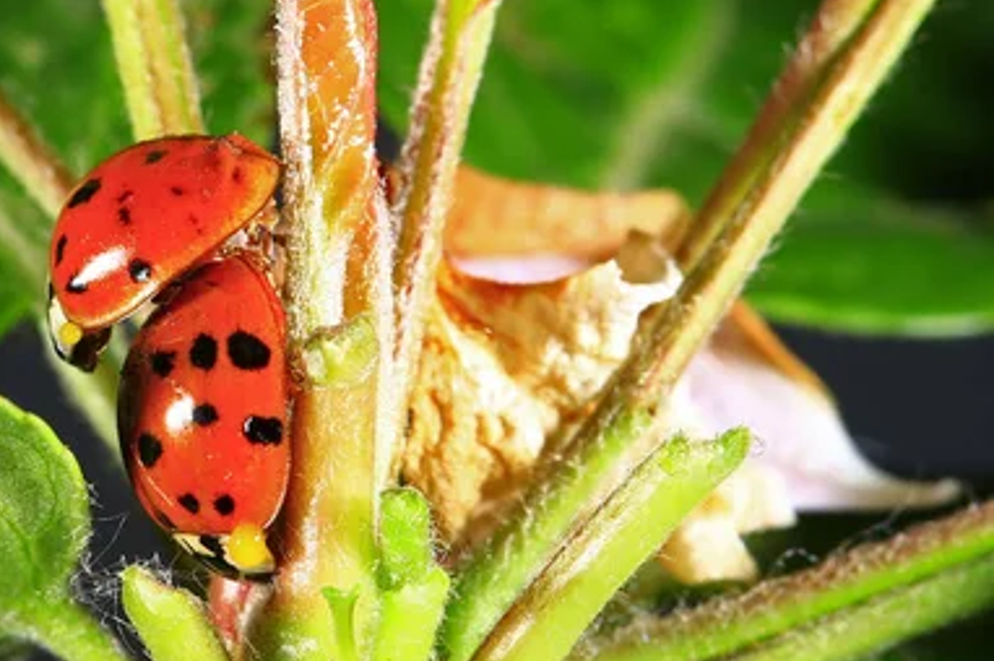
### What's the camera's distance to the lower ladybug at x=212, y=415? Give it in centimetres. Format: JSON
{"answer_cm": 6.2}

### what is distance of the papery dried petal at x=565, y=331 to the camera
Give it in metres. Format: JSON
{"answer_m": 0.069}

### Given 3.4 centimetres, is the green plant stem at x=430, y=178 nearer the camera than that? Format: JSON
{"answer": false}

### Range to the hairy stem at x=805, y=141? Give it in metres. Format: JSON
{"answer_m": 0.067}

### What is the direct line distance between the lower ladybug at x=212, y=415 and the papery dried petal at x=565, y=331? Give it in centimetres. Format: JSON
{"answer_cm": 1.1}

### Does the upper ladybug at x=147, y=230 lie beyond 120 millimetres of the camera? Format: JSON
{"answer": false}

